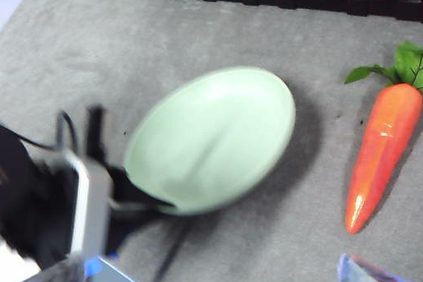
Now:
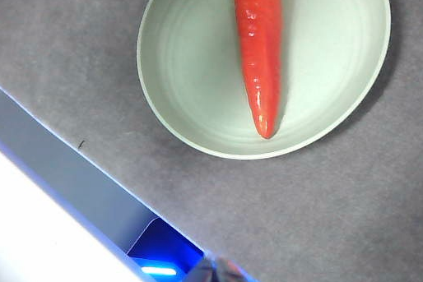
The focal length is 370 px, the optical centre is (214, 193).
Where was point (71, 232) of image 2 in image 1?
out of view
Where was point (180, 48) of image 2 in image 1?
[167, 167]
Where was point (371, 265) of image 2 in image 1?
out of view
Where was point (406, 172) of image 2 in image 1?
[335, 233]
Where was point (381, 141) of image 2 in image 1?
[314, 212]
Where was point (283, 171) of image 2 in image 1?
[245, 245]
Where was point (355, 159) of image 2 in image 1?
[296, 228]
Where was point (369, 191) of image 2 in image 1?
[311, 252]
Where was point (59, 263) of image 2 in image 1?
out of view
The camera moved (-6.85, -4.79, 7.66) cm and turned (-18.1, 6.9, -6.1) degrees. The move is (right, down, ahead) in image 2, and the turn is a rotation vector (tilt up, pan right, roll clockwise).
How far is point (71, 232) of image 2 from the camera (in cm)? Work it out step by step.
In image 1: out of view, so can't triangulate
Estimated depth ≈ 33.3 cm
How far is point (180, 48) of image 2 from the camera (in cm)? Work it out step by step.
In image 1: (167, 167)
Lens distortion: small
Without the rotation = (167, 167) rotated by (18.1, -6.9, 6.1) degrees = (125, 32)
Parallax in x = 125 - 180 = -55 px
Pixels from centre = 125 - 214 = -89 px
Depth = (focal length * move right - pixels from centre * move ahead) / parallax = (370 * (-6.85) - (-89) * 7.66) / (-55) = (-2534.5 - (-681.74)) / (-55) = -1852.76 / (-55) = 33.7 cm
